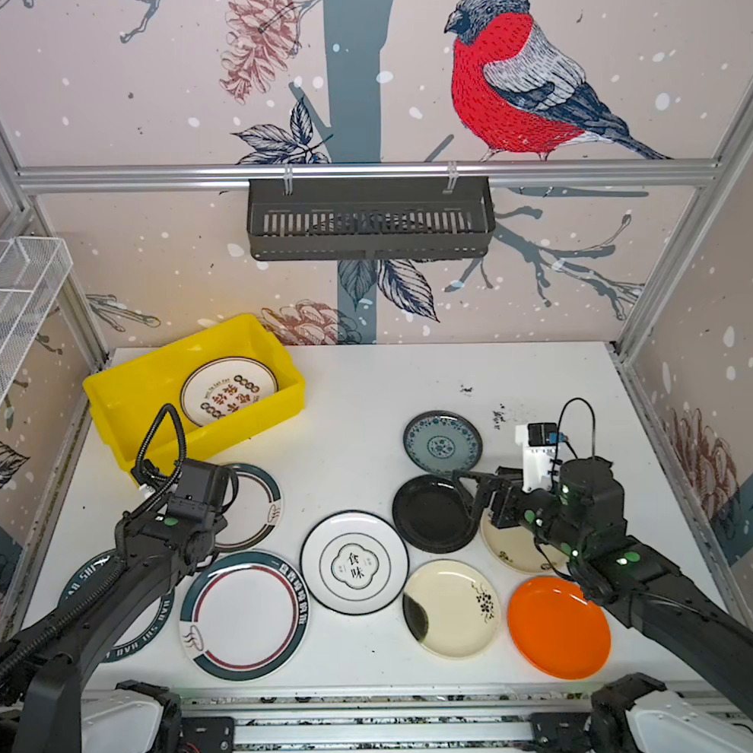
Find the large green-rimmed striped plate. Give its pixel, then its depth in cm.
(246, 615), 85.7 cm
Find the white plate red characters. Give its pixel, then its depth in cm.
(214, 390), 116.2 cm
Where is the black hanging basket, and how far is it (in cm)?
(291, 218), 97.5 cm
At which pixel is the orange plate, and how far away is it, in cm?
(566, 637), 83.4 cm
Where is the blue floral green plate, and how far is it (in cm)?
(438, 442), 107.8 cm
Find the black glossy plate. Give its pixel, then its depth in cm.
(430, 513), 96.5 cm
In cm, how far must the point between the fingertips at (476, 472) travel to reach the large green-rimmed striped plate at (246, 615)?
41.7
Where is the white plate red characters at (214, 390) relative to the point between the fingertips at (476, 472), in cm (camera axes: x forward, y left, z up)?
33.7, 46.3, 12.7
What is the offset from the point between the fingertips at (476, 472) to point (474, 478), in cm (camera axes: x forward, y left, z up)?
-8.0, 2.3, 0.3
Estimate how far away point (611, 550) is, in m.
0.642
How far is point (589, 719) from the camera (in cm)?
68.5
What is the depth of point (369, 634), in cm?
84.5
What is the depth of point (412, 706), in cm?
80.0
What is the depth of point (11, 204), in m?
0.979
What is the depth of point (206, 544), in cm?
66.7
